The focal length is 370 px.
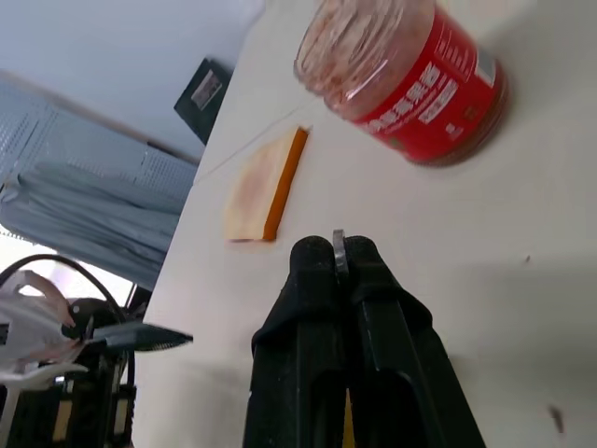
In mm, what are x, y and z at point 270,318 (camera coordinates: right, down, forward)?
(-4, 18, 69)

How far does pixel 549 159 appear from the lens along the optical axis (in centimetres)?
13.8

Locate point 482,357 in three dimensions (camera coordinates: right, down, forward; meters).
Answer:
(0.067, 0.048, 0.130)

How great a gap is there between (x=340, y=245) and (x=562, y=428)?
0.280ft

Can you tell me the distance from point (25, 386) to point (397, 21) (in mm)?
266

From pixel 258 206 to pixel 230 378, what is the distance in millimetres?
148

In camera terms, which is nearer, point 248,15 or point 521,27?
point 521,27

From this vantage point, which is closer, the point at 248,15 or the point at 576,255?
the point at 576,255

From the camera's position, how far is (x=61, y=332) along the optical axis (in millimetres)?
231

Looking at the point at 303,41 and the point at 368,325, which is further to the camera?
the point at 303,41

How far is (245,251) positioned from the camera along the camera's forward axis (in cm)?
35.7

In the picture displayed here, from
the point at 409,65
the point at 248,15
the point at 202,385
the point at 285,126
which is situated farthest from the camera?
the point at 248,15

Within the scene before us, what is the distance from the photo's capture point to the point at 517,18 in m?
0.177

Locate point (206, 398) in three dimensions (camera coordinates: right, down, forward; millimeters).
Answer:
(-73, 146, 305)

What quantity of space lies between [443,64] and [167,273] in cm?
55.8

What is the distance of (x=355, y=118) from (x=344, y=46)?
30 millimetres

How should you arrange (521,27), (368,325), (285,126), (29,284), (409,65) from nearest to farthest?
1. (368,325)
2. (409,65)
3. (521,27)
4. (29,284)
5. (285,126)

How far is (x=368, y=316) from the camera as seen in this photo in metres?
0.064

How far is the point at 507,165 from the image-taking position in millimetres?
152

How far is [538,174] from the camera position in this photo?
0.459ft

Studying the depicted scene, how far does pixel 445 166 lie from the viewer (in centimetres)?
18.0

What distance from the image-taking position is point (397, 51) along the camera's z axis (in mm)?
143

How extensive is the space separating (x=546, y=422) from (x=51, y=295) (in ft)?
0.866
